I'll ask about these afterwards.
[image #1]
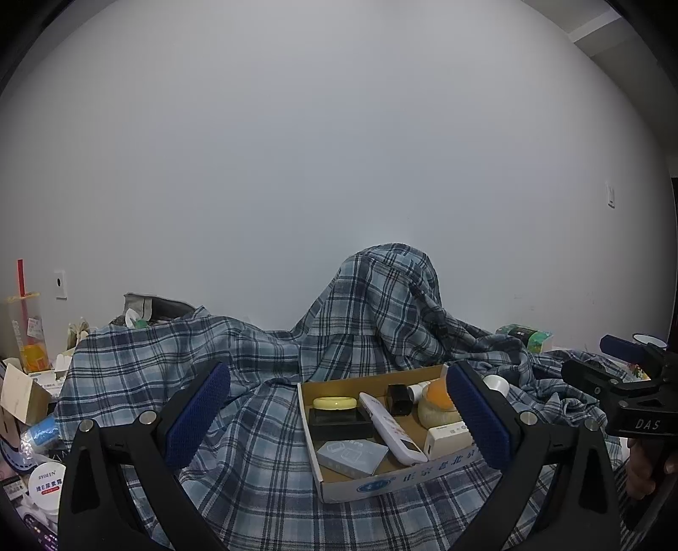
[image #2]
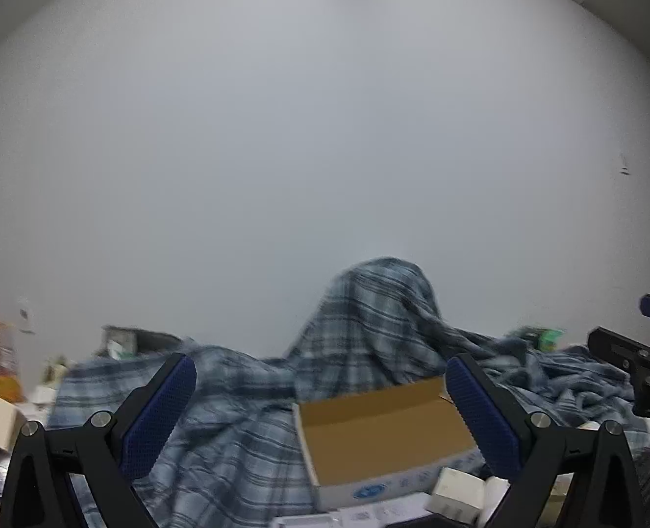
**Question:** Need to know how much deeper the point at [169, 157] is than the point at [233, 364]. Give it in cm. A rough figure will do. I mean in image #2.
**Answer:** 14 centimeters

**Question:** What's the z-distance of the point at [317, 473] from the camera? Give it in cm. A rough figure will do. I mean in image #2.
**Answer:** 27 centimeters

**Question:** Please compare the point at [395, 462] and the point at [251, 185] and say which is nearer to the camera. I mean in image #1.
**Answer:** The point at [395, 462]

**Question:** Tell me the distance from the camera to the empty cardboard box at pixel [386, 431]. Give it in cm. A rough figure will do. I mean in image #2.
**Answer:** 35 centimeters

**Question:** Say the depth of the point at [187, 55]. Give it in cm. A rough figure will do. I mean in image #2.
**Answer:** 59 centimeters

